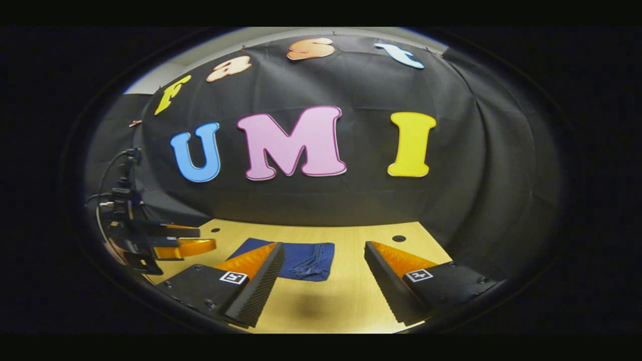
distance from camera to pixel x=418, y=284: 54mm.
lens-to-pixel x=234, y=271 distance: 78mm.
d(pixel x=375, y=257, pixel x=383, y=266): 20mm.
